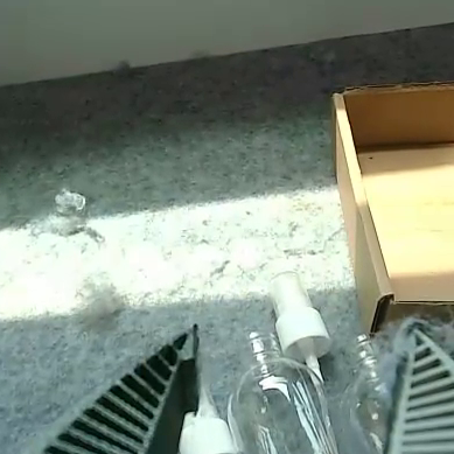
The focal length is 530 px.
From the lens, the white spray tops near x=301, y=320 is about 237mm away.
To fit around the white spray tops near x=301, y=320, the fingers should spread 21mm.
